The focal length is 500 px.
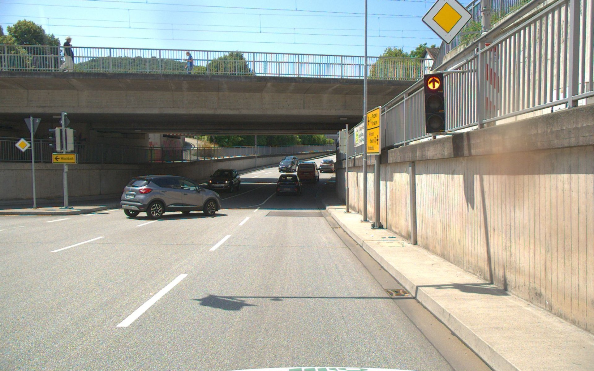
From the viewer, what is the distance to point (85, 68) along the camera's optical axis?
81.3ft

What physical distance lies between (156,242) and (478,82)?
27.3 ft

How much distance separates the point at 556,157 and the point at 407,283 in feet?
10.1

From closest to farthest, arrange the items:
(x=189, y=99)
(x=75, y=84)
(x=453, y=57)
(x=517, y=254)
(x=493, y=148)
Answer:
(x=517, y=254)
(x=493, y=148)
(x=453, y=57)
(x=75, y=84)
(x=189, y=99)

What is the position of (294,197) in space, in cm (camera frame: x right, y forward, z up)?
(-49, 3421, -97)

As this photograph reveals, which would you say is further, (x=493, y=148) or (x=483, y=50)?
(x=483, y=50)

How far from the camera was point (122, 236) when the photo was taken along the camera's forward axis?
13365mm

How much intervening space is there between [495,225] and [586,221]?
7.00ft

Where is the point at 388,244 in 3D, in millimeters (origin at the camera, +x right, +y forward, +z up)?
(1938, 11228, -1320)

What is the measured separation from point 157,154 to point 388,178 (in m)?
30.4

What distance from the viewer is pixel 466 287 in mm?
6696

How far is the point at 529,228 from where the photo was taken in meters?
5.88

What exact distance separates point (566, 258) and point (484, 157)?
2.33 meters

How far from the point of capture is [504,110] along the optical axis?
6728mm

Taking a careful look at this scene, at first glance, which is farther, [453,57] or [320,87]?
[320,87]

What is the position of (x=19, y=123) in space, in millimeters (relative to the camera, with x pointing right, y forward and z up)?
(-19955, 35341, 3954)

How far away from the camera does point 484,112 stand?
24.4 feet

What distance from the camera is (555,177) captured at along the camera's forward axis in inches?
206

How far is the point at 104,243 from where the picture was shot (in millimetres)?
12045

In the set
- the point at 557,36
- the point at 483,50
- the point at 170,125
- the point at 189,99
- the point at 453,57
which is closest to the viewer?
the point at 557,36

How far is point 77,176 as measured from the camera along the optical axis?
101ft

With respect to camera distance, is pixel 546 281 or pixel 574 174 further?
pixel 546 281

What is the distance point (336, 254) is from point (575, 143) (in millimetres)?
6506
